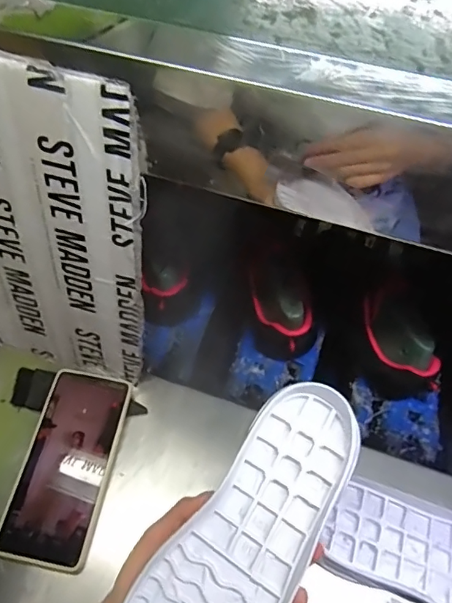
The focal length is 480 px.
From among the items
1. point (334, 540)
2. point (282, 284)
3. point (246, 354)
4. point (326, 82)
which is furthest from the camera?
point (246, 354)

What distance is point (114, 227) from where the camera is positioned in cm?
34.6

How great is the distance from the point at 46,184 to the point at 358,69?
0.220 metres

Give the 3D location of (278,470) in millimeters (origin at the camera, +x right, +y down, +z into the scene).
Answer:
(38, 122, 363)

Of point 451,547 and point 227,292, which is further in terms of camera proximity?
point 227,292

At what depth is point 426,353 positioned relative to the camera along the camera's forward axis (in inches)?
19.49

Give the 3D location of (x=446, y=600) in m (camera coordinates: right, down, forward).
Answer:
(0.183, 0.247, 0.426)

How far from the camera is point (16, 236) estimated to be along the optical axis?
0.389 m

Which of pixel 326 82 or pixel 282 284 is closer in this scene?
pixel 326 82

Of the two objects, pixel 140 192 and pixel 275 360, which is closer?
pixel 140 192

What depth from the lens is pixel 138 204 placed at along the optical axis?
13.01 inches

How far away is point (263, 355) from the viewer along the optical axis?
1.905 feet

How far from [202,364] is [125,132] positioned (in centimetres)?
34.4

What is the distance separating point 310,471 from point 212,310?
0.291m

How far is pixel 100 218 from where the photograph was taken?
0.341 meters

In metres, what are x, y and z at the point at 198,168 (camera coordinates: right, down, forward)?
(-0.037, -0.175, 0.617)

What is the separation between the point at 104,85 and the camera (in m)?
0.267

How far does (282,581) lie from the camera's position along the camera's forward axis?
34.0cm

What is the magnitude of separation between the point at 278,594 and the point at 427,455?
0.268m

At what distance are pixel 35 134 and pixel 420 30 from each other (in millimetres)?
258

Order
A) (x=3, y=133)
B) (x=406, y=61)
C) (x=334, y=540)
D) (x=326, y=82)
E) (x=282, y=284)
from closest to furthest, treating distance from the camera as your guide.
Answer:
(x=326, y=82), (x=406, y=61), (x=3, y=133), (x=334, y=540), (x=282, y=284)

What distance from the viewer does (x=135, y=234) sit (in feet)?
1.143

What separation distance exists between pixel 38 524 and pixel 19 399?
4.87 inches
